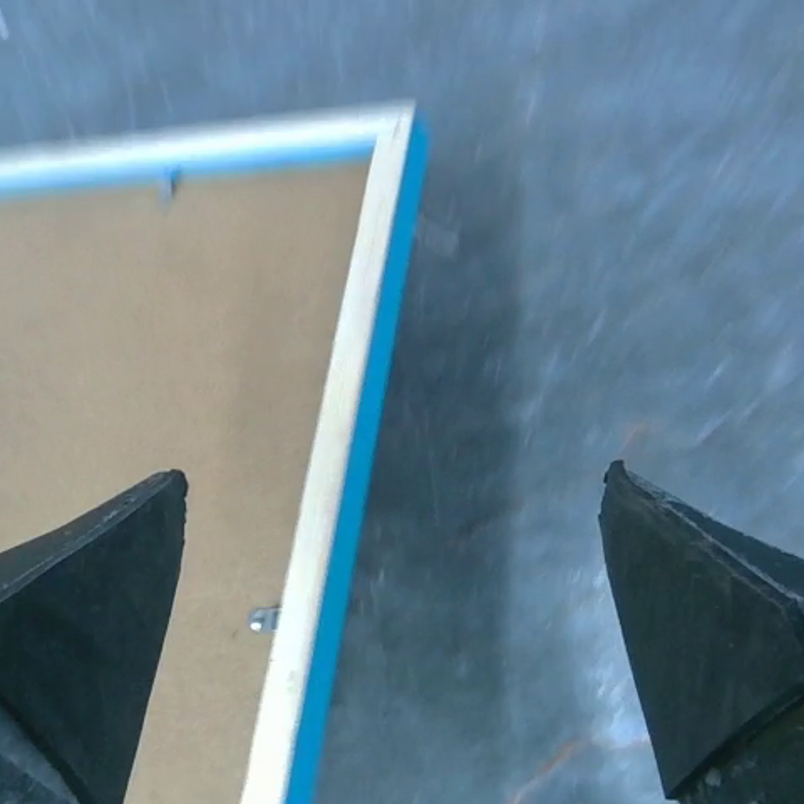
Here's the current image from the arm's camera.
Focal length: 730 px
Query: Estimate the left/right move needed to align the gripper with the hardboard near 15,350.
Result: Probably 19.1 cm left.
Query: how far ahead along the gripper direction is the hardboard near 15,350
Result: The hardboard near 15,350 is 16.7 cm ahead.
